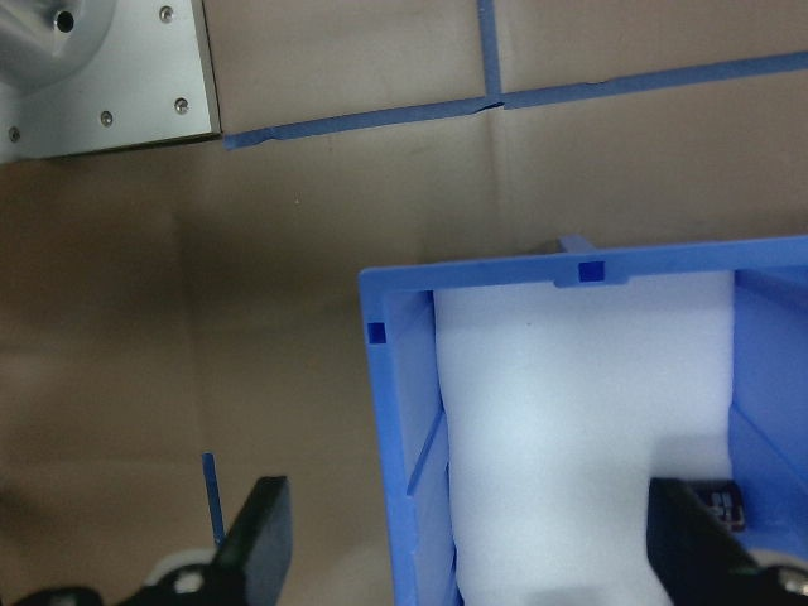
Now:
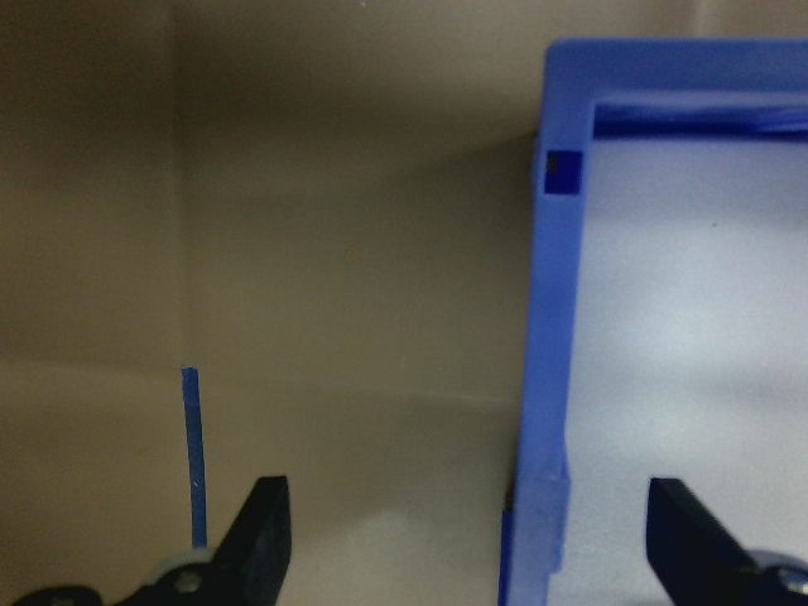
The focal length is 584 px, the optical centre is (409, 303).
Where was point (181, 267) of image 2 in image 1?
[195, 382]
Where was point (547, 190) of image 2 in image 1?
[370, 342]
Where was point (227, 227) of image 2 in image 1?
[224, 353]
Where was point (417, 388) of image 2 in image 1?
[364, 450]
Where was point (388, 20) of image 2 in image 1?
[314, 212]
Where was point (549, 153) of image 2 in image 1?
[368, 324]
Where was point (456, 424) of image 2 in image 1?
hidden
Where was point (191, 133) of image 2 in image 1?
[195, 293]
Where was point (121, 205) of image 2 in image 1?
[152, 345]
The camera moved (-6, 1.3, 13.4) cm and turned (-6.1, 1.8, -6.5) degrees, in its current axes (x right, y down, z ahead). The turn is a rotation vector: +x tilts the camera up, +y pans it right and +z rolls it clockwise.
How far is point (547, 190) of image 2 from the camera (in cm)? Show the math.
Same point in image 1: (370, 342)
Lens distortion: small
Without the rotation = (370, 342) rotated by (6.1, -1.8, 6.5) degrees = (351, 274)
Shift in x = 351 - 547 = -196 px
Pixels from centre = 351 - 409 = -58 px
Depth = (focal length × move right - pixels from centre × move ahead) / shift = (584 × (-6) - (-58) × 13.4) / (-196) = (-3504 - (-777.2)) / (-196) = -2726.8 / (-196) = 13.9 cm
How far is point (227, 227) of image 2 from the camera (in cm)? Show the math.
Same point in image 1: (224, 353)
Lens distortion: small
Without the rotation = (224, 353) rotated by (6.1, -1.8, 6.5) degrees = (203, 269)
Shift in y = 269 - 227 = 42 px
Pixels from centre = 269 - 303 = -34 px
Depth = (focal length × move down - pixels from centre × move ahead) / shift = (584 × 1.3 - (-34) × 13.4) / 42 = (759.2 - (-455.6)) / 42 = 1214.8 / 42 = 28.9 cm
